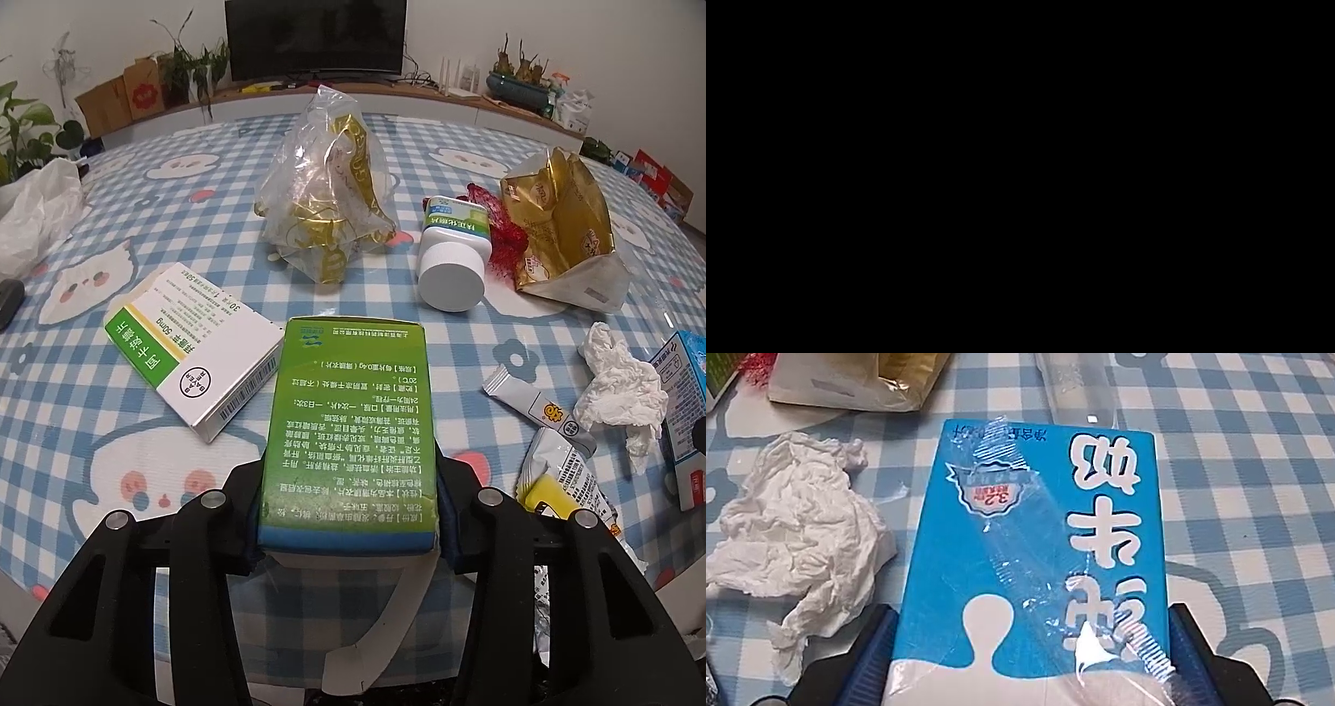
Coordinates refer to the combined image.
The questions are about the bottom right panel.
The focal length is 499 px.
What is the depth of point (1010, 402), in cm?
21.8
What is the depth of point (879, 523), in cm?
15.7
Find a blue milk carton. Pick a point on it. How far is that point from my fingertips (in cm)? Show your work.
Where the fingertips would meet: pixel (1040, 628), depth ≈ 12.9 cm
Blue milk carton: pixel (1034, 610), depth ≈ 11.2 cm
Forward = object depth - fingertip depth = 11.2 - 12.9 = -1.7 cm
Right of the fingertips ≈ -0.1 cm
Down from the fingertips ≈ -0.9 cm
Straight-line distance = √(forward² + right² + down²) = √((-1.7)² + (-0.1)² + (-0.9)²) = 1.9 cm
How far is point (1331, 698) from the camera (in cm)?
14.3
